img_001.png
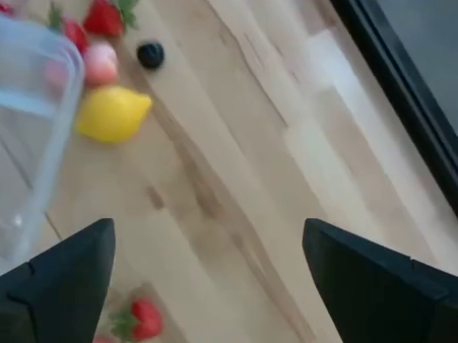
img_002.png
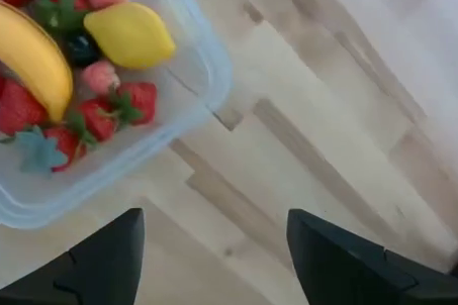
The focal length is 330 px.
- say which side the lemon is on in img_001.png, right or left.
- left
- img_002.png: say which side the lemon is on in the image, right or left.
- left
